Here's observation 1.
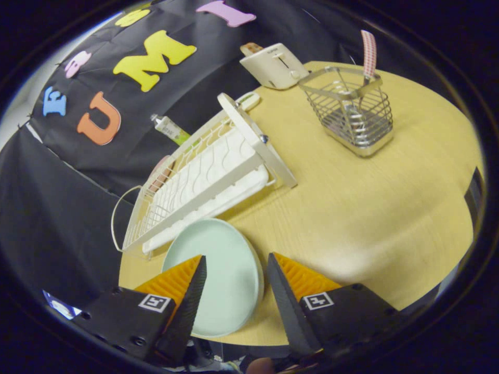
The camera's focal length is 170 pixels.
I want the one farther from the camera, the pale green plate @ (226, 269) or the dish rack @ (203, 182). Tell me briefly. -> The more distant is the dish rack.
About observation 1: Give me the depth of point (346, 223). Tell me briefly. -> Roughly 5.7 in from the viewpoint.
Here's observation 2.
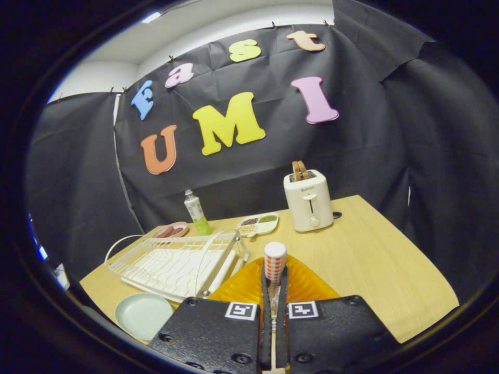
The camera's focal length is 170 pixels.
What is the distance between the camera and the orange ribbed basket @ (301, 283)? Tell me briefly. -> Somewhere near 3.3 in.
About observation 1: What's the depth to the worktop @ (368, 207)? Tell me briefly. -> I'd say 5.4 in.
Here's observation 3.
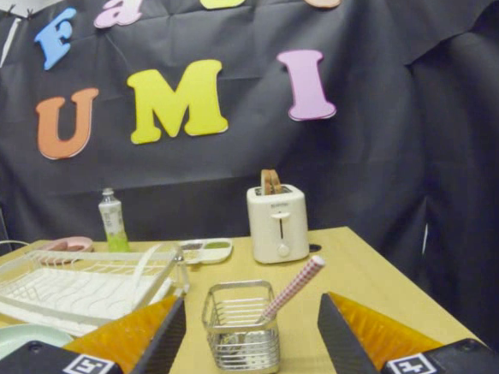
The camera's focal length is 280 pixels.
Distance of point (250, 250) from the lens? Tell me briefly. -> It's 27.9 in away.
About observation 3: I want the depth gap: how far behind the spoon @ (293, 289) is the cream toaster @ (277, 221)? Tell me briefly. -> 14.5 in, approximately.
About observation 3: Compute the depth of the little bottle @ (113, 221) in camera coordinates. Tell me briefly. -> I'd say 26.8 in.
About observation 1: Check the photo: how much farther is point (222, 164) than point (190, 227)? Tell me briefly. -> 4.0 in, approximately.
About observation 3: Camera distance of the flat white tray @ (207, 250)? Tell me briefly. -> About 27.2 in from the camera.
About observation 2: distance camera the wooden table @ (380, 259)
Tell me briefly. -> It's 9.4 in away.
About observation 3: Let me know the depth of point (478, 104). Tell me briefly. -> I'd estimate 19.5 in.
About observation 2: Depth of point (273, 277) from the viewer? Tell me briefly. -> Maybe 3.9 in.
